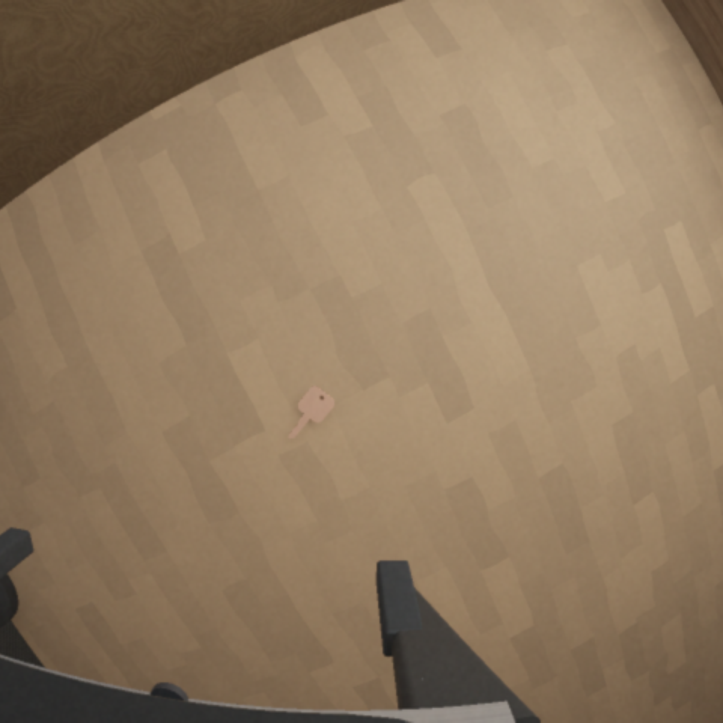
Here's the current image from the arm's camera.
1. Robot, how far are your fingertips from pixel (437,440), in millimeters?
About 326 millimeters from pixel (437,440).
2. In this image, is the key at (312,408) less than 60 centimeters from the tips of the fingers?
Yes
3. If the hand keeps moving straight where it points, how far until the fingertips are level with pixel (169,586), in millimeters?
288 millimeters along the approach axis.
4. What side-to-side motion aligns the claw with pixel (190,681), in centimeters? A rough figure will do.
Approximately 12 centimeters left.
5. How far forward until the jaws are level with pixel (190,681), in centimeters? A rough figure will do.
29 centimeters more.
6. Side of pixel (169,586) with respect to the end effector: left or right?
Looks like left.
